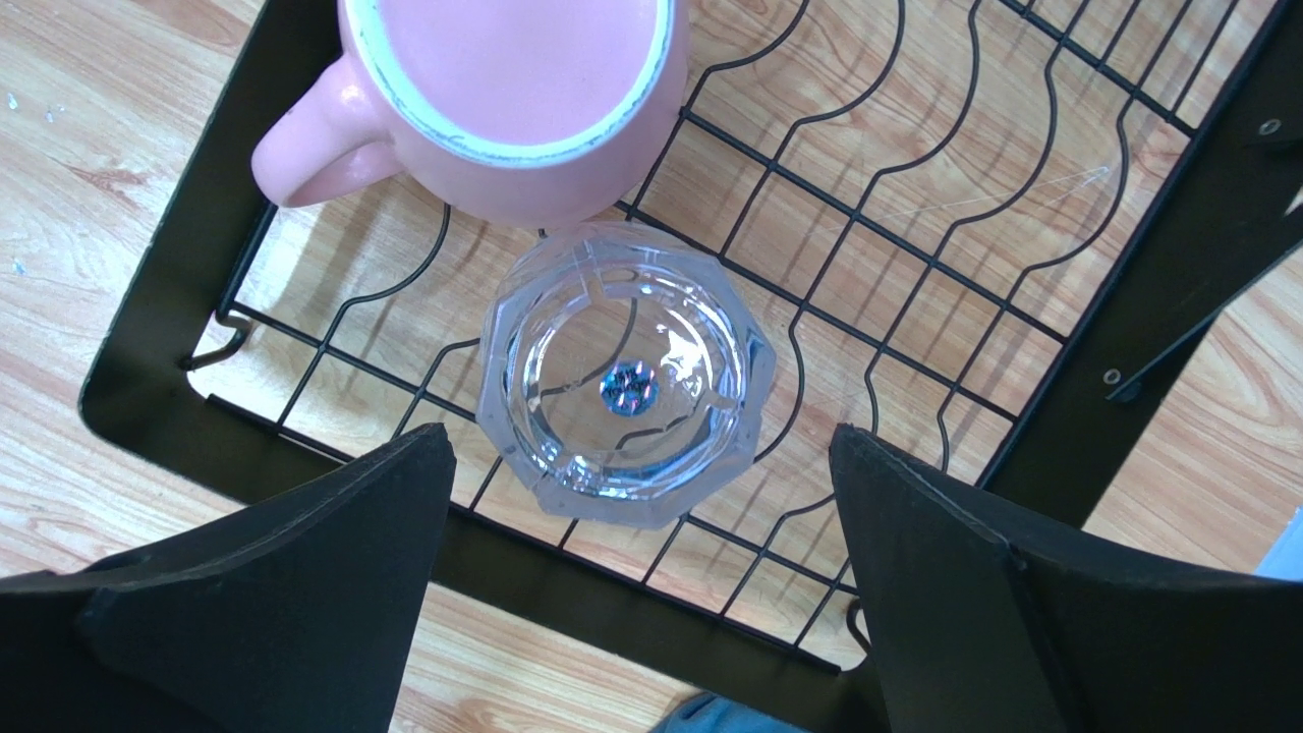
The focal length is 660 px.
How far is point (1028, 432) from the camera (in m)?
0.258
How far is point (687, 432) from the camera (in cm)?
15.0
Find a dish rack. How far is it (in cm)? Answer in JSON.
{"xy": [970, 352], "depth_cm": 27.7}
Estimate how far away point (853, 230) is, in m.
0.261
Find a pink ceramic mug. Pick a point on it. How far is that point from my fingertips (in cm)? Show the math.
Where the fingertips would meet: pixel (640, 439), depth ≈ 14.9 cm
Pink ceramic mug: pixel (509, 98), depth ≈ 11.8 cm
Ahead = object depth - fingertip depth = 11.8 - 14.9 = -3.1 cm
Right of the fingertips ≈ -2.4 cm
Down from the fingertips ≈ -6.5 cm
Distance = √(ahead² + right² + down²) = √((-3.1)² + (-2.4)² + (-6.5)²) = 7.6 cm
